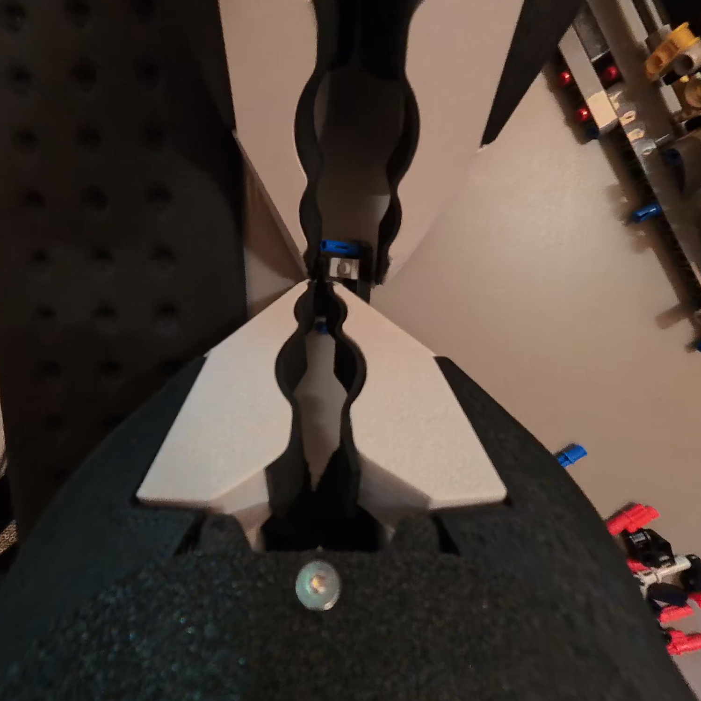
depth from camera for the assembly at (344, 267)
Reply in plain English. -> The depth of the assembly at (344, 267) is 0.150 m.
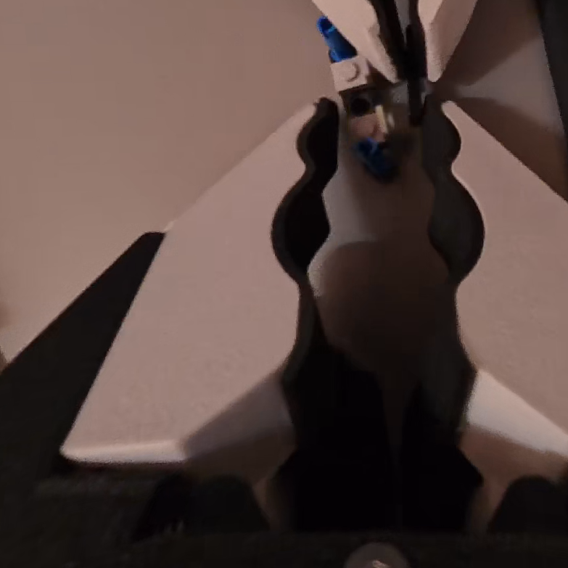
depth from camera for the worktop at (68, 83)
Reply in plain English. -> The depth of the worktop at (68, 83) is 0.179 m.
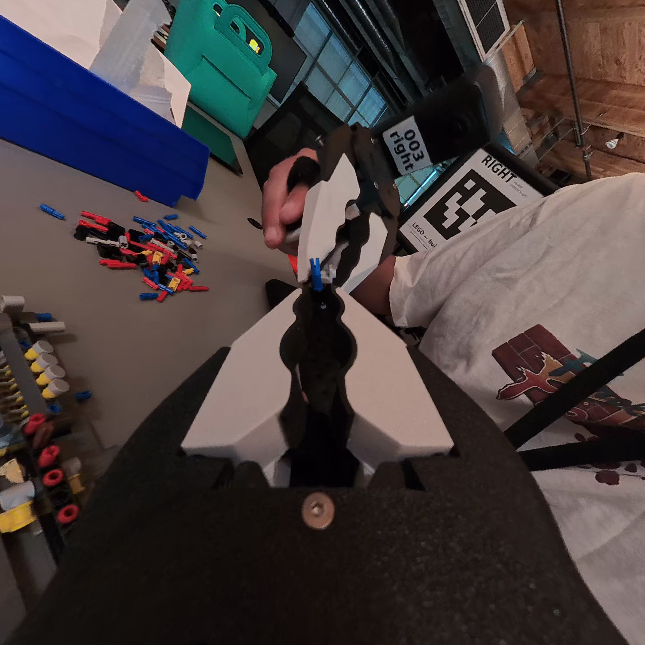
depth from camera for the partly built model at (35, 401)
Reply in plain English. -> The depth of the partly built model at (35, 401) is 0.126 m.
